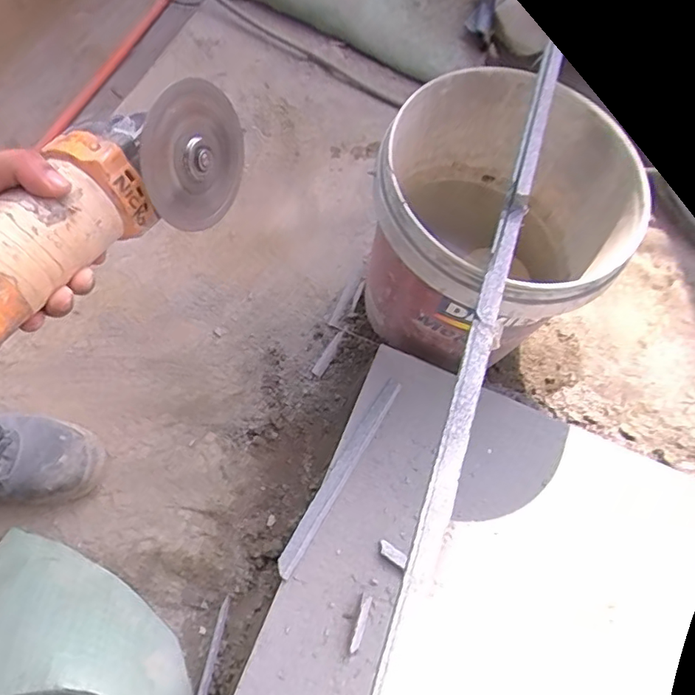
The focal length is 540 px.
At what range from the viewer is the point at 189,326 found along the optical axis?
0.807m

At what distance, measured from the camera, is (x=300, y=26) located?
3.435 ft

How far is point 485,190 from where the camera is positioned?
2.520ft

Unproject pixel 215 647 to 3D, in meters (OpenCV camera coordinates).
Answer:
(-0.152, 0.346, 0.624)

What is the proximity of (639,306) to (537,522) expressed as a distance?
46.6 cm

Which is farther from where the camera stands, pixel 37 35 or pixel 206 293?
pixel 37 35

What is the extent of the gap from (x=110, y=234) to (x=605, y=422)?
0.704m

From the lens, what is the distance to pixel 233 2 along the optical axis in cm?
100.0

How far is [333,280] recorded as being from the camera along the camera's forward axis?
2.810 ft

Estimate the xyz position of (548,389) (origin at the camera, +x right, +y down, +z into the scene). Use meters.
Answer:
(0.301, 0.064, 0.809)

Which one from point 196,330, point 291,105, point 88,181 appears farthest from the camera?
point 291,105

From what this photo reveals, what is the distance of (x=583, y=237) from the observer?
716 mm

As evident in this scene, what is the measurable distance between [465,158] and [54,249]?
56.8 centimetres

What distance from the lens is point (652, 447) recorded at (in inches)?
30.36

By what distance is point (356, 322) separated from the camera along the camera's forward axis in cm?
82.5

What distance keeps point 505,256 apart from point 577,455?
13.39 inches

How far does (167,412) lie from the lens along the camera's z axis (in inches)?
29.54

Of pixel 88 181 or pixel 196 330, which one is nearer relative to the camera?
pixel 88 181

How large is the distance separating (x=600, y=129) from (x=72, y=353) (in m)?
0.743

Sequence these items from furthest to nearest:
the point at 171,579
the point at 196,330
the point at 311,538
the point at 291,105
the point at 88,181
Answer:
the point at 291,105, the point at 196,330, the point at 171,579, the point at 311,538, the point at 88,181

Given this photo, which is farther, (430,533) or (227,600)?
(227,600)

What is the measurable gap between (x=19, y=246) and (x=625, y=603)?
2.237ft

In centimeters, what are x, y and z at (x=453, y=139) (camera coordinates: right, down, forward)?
(13.8, -27.0, 70.4)
